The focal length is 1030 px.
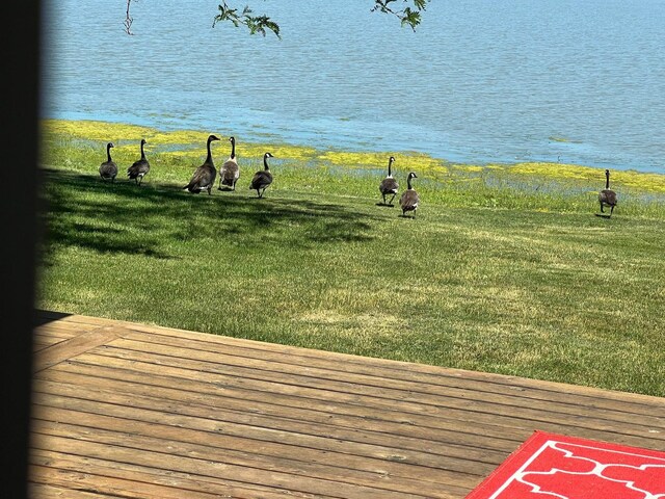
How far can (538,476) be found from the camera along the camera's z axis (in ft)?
16.2

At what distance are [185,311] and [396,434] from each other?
4.75 meters

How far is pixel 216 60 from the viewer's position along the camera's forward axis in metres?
64.1

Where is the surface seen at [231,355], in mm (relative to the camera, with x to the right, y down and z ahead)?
(-679, 707, 6910)

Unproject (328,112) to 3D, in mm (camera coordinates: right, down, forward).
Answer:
(-158, -5945, 44844)

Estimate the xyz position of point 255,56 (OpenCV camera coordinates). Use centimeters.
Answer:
(-506, -1259, 6731)

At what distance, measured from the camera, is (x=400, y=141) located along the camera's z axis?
124ft

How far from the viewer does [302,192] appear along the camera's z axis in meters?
22.9

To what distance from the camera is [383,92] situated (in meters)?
51.7

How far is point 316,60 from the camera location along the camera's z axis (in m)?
63.4

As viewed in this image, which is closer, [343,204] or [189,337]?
[189,337]

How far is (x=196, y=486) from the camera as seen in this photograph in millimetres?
4527

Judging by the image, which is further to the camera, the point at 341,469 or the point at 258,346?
the point at 258,346

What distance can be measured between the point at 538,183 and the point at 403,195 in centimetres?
1147

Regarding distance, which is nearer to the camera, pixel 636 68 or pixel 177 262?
pixel 177 262

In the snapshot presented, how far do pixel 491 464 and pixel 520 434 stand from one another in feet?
1.91

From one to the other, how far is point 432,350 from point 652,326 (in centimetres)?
292

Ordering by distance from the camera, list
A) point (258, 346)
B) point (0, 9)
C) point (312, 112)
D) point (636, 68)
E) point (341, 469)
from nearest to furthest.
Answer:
1. point (0, 9)
2. point (341, 469)
3. point (258, 346)
4. point (312, 112)
5. point (636, 68)

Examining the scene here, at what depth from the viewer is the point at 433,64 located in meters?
62.6

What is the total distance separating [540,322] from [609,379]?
85.9 inches

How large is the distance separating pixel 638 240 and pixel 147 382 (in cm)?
1351

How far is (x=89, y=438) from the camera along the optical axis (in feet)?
16.7

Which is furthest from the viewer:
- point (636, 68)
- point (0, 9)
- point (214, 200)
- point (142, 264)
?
point (636, 68)
